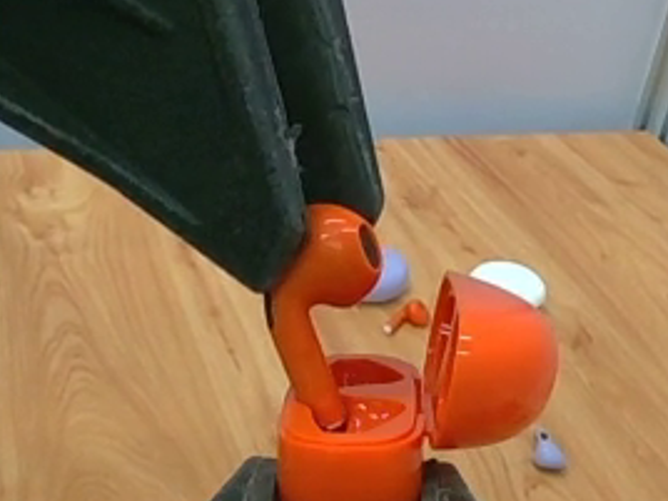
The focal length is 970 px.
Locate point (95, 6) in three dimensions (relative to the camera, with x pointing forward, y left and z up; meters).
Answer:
(0.135, 0.031, 0.032)

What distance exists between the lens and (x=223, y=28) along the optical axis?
0.128 metres

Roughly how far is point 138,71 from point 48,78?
15mm

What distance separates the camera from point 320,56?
0.146 metres

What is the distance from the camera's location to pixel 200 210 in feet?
0.448

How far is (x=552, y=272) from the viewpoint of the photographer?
0.655m

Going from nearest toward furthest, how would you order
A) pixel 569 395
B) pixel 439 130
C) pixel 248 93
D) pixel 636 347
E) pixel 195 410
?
pixel 248 93
pixel 195 410
pixel 569 395
pixel 636 347
pixel 439 130

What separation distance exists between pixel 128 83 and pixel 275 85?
0.020 m

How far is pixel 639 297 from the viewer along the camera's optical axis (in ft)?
2.093

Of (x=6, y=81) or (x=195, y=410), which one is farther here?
(x=195, y=410)

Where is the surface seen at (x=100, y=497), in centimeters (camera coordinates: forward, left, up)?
(43.4, 10.5, -11.2)

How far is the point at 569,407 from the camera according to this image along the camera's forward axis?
1.726 feet

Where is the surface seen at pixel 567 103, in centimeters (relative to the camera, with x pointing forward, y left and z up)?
(89.1, -21.3, 13.2)

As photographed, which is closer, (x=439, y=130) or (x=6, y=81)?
(x=6, y=81)

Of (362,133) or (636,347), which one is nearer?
(362,133)

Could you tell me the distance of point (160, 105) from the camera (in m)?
0.134

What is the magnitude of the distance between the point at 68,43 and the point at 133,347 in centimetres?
41.0

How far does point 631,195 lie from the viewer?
0.773 m

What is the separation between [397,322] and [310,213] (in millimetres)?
444

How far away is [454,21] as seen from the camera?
2.665ft

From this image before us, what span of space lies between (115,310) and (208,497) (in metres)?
0.159

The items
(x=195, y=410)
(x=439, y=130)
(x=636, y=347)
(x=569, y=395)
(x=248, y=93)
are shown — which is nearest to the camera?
(x=248, y=93)
